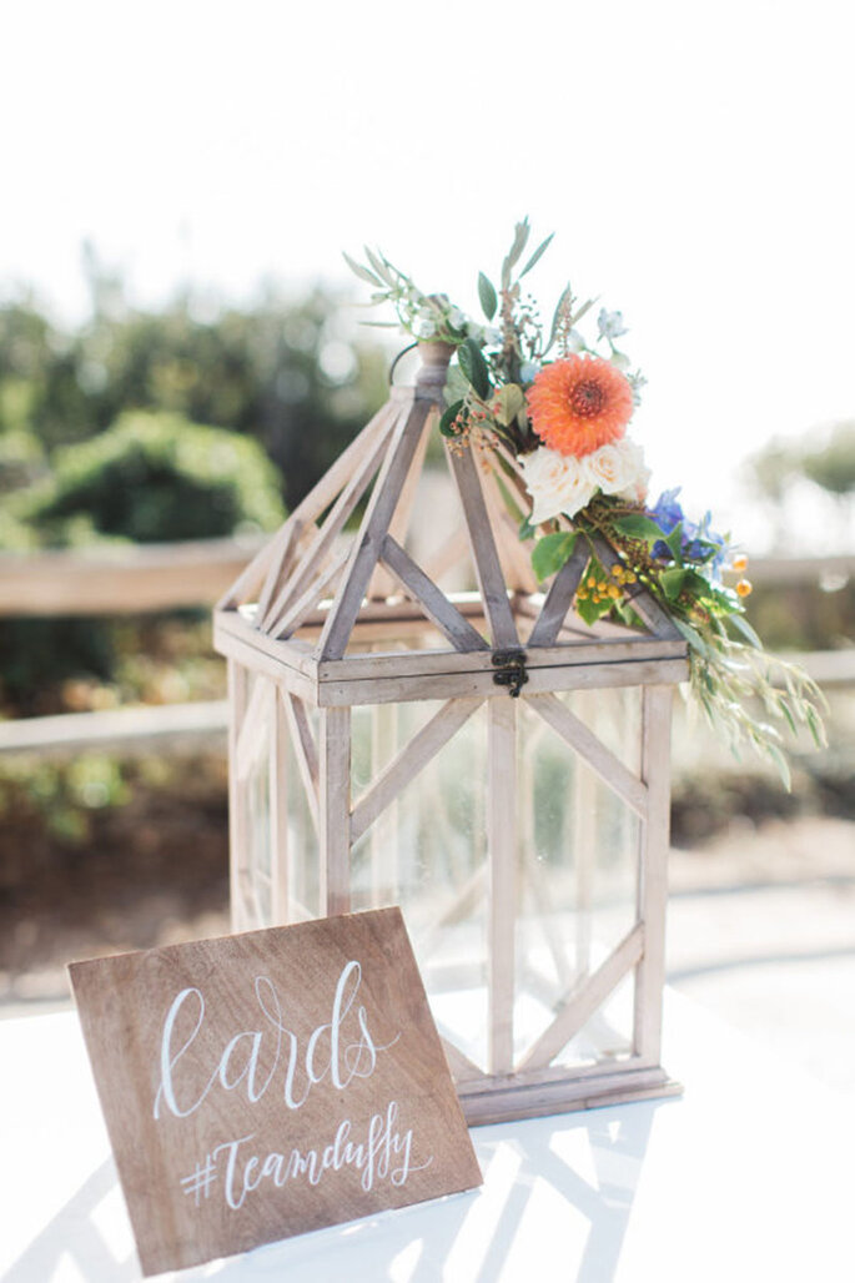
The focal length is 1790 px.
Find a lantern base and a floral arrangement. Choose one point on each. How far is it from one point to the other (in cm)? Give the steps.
Lantern base: at (563, 1096), depth: about 115.2 cm
Floral arrangement: at (599, 482), depth: about 108.9 cm
Difference in the image plane: about 39.0 cm
Depth difference = 115.2 - 108.9 = 6.3 cm
Straight-line distance = sqrt(difference in the image plane^2 + depth difference^2) = sqrt(39.0^2 + 6.3^2) = 39.5 cm
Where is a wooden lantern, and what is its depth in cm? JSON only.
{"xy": [458, 761], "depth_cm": 123.7}
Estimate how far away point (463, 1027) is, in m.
1.278
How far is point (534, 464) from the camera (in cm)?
110.2
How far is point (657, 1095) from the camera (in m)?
1.179
